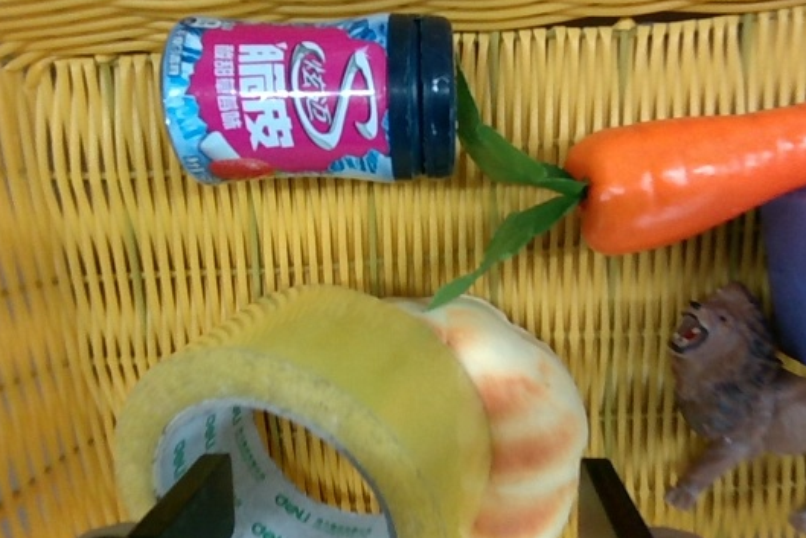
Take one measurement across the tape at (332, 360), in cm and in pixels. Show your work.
True span ≈ 11.3 cm
Edges: (116, 453), (488, 453)
Span in pixels = 488 - 116 = 372 px
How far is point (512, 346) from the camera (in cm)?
19.8
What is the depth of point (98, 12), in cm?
17.8
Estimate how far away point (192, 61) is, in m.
0.156
